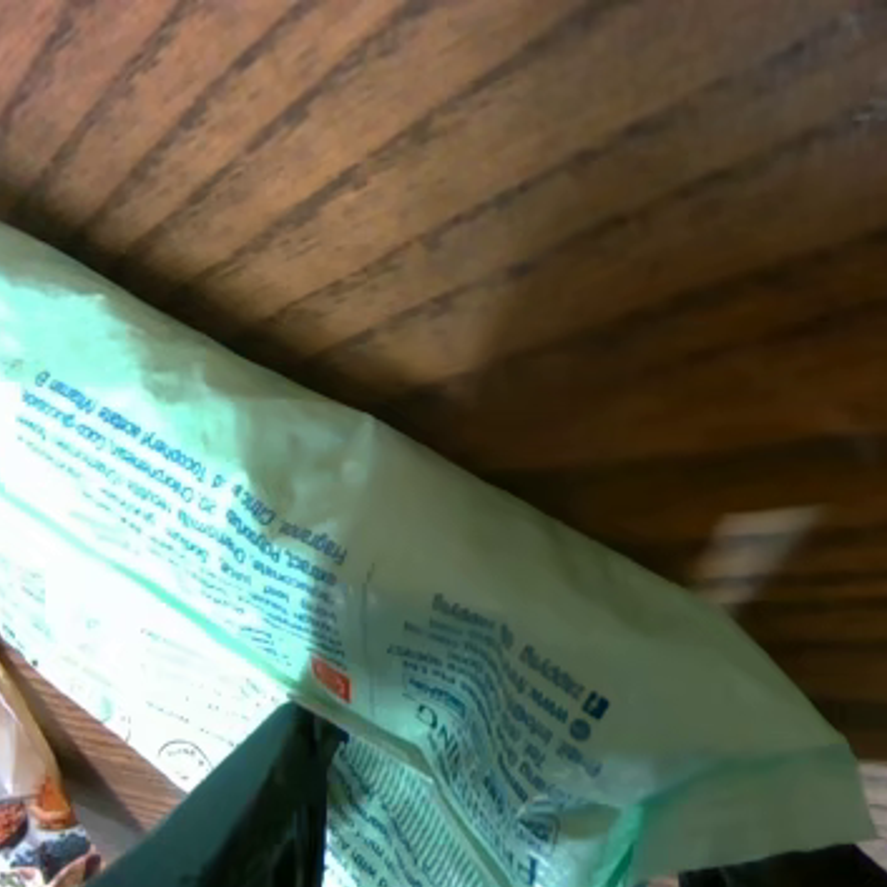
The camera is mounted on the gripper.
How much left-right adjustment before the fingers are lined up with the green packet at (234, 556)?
Left by 2.9 centimetres.
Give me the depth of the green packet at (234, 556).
8.4 centimetres.
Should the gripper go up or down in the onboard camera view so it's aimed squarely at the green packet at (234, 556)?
Up.
